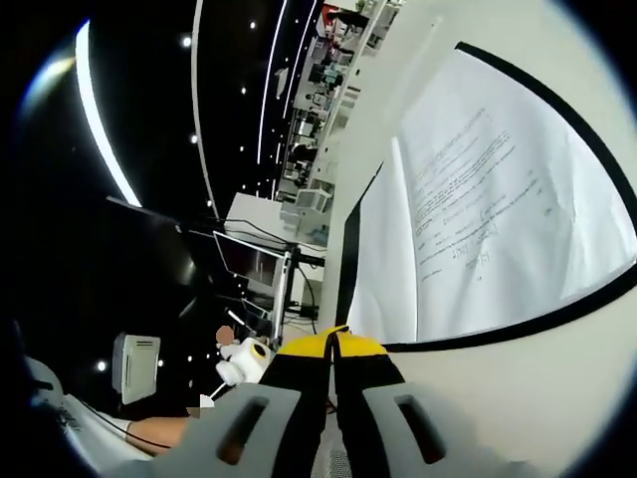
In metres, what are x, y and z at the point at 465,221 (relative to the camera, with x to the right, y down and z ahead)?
(0.107, -0.017, 0.137)

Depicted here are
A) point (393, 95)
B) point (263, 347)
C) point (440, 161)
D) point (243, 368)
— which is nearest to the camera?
point (440, 161)

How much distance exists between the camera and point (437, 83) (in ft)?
0.615

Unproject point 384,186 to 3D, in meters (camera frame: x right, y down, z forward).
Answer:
(0.094, -0.093, 0.327)

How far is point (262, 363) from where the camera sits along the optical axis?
249mm

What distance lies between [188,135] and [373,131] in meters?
3.229

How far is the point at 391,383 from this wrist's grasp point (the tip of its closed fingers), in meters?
0.070

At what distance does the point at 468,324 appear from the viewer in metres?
0.111

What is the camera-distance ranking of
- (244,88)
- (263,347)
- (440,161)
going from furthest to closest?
(244,88), (263,347), (440,161)

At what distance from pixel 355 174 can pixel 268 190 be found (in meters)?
5.515

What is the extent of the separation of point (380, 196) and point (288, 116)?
6376mm

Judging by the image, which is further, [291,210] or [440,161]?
[291,210]

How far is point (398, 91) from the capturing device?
0.344m

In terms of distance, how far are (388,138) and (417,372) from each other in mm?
390

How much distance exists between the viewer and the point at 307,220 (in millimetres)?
3892

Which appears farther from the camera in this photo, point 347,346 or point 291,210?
point 291,210

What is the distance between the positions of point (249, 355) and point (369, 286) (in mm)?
202

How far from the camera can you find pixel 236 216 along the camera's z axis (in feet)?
14.611

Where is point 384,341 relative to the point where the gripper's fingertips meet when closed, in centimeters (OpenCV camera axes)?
(6.2, 5.0, 9.1)

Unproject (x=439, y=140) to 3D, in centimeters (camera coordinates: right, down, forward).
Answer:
(12.0, -11.0, 18.2)

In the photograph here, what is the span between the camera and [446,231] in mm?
158

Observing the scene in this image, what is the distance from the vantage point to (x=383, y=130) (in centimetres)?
40.0

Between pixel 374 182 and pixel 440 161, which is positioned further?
pixel 374 182

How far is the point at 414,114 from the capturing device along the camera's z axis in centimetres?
24.1

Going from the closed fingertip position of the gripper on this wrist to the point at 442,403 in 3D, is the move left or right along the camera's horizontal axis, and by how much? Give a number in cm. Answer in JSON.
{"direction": "right", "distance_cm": 3.2}

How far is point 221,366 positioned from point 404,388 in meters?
0.281

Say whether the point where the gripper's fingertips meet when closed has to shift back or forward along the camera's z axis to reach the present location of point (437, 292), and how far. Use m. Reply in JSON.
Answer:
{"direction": "forward", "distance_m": 0.027}
